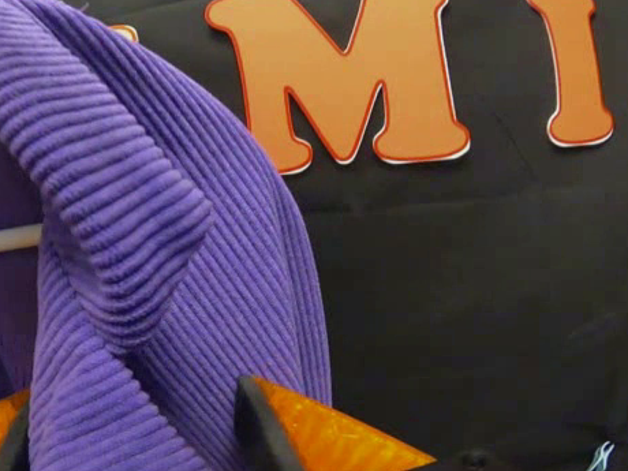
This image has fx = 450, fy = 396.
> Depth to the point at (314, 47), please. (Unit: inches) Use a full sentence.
The point at (314, 47) appears at a camera distance of 24.7 inches.
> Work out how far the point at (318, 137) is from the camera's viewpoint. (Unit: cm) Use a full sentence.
Relative to the camera, the point at (318, 137) sits at a depth of 67.5 centimeters.
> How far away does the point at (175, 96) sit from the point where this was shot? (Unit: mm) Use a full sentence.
Seen from the camera, the point at (175, 96) lies at a depth of 131 millimeters.
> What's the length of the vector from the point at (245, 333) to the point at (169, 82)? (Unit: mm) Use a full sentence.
Going straight from the point at (245, 333) to the point at (169, 82) covers 98 millimeters.
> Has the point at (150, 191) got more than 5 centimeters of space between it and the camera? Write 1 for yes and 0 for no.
1
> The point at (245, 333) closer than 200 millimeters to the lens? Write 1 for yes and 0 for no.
1
